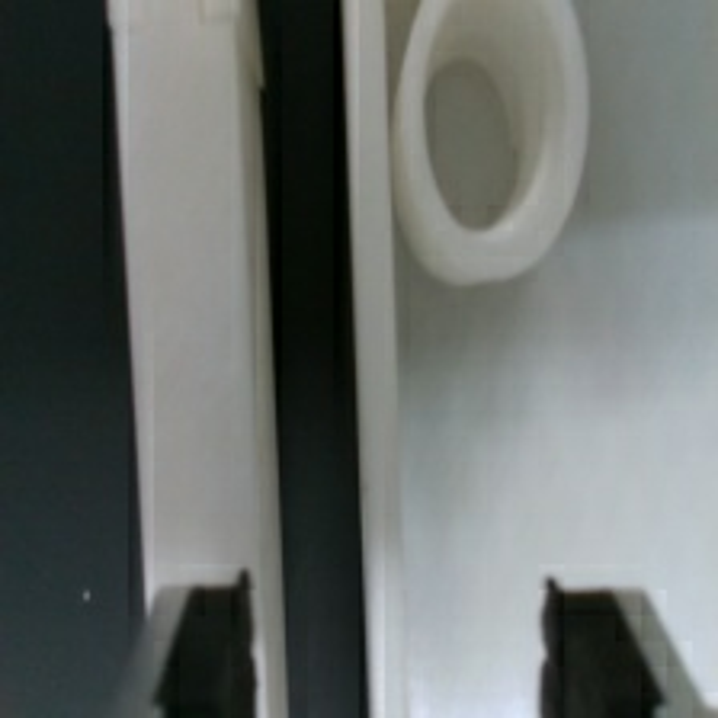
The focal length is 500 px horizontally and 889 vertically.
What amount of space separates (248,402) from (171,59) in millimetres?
34

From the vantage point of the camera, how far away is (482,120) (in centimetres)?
11.0

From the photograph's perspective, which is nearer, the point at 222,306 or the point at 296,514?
the point at 222,306

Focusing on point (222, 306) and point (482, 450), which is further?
point (482, 450)

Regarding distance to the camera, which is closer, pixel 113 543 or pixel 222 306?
pixel 222 306

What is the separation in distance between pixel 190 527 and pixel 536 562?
0.07 m

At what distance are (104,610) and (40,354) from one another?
0.112 feet

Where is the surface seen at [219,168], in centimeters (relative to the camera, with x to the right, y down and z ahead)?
(-2.4, -1.7, 8.4)

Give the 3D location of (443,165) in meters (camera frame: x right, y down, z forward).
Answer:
(0.017, -0.023, 0.109)

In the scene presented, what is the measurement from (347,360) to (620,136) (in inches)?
2.60

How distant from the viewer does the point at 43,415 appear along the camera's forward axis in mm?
109

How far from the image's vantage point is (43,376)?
0.11 metres

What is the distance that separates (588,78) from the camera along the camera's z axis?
0.363 feet

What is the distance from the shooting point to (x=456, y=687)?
0.11 metres

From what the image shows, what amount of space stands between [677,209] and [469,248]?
0.169 feet

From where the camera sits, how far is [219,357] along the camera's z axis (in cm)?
8.5

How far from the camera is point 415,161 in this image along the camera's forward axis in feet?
0.30

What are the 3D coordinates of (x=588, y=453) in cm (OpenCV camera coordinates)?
(5.0, 1.3, 11.4)

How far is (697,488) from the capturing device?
0.381 feet

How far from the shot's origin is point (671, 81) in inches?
4.40

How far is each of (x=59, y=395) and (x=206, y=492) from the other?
0.152ft
